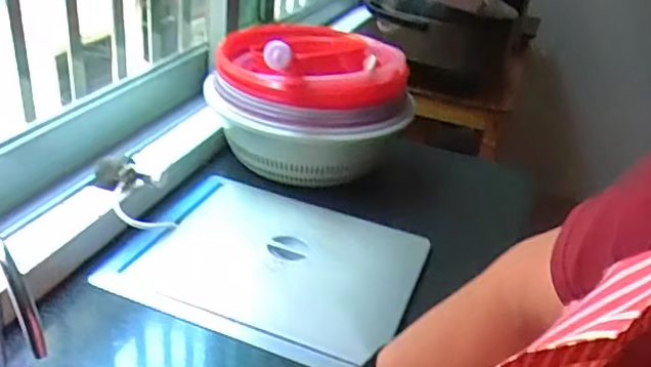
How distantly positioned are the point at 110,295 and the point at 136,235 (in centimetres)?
8.7

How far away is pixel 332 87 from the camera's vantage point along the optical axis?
2.608 feet

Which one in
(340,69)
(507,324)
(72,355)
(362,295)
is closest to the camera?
(507,324)

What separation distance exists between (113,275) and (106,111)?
31.1 cm

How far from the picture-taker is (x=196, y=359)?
1.983 ft

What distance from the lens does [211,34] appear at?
1.251 meters

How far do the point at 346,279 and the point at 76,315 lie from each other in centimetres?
30.3

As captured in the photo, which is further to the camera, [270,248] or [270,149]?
[270,149]

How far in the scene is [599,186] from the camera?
5.439 ft

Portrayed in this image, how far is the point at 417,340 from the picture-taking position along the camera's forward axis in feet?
1.443

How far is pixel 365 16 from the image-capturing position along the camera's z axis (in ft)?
5.163

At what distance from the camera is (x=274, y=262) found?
701mm

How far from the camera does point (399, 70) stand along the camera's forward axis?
0.850 meters

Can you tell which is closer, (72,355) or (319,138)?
(72,355)

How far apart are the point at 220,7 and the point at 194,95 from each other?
0.192 meters

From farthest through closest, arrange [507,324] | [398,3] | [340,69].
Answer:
1. [398,3]
2. [340,69]
3. [507,324]

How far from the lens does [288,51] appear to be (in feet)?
2.462

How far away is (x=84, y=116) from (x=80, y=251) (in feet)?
0.800

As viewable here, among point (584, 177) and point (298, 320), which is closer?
point (298, 320)

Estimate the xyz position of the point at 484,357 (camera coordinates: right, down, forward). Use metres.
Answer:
(0.105, 0.114, 0.391)

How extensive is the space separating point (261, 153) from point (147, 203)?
0.571ft

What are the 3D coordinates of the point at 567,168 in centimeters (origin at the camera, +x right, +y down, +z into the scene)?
(65.0, -4.0, 159.3)

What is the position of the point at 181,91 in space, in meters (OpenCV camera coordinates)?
(-0.246, -0.157, 1.017)
